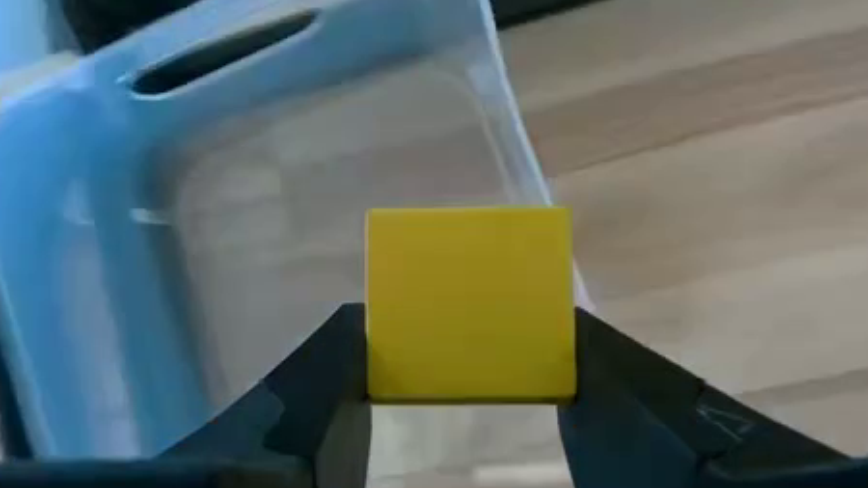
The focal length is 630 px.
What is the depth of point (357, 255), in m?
0.22
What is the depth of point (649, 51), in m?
0.20
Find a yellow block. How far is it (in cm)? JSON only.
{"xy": [469, 267], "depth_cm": 9.0}
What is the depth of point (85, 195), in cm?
21.6
